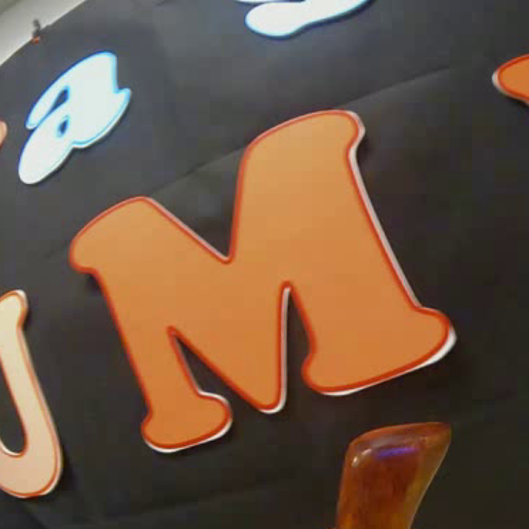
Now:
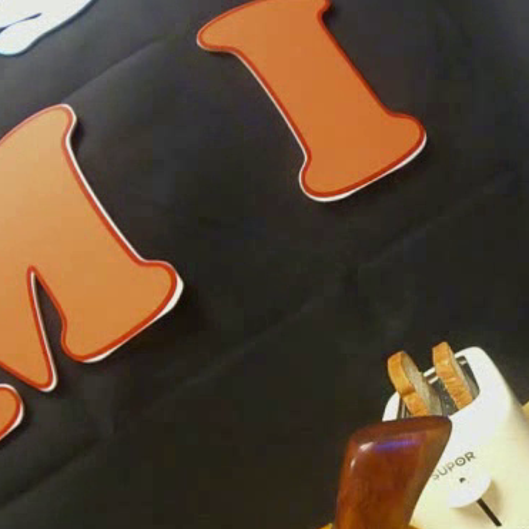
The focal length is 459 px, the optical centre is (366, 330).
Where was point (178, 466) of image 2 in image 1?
hidden
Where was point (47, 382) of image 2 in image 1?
[271, 405]
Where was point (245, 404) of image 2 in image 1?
[473, 462]
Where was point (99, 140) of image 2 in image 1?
[384, 162]
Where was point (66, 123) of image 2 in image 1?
[351, 133]
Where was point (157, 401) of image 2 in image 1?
hidden
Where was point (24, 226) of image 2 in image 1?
[288, 236]
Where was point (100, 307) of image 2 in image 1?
[359, 343]
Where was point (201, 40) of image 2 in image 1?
[499, 80]
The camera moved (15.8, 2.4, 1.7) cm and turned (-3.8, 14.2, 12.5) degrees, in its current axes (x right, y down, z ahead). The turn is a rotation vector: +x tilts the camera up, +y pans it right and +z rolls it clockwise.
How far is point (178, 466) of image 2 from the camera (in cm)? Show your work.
Same point in image 1: hidden, so can't triangulate
Depth by eye ≈ 47.5 cm
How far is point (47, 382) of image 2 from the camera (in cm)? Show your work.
Same point in image 1: (271, 405)
Lens distortion: too large to triangulate
Depth by eye ≈ 41.5 cm
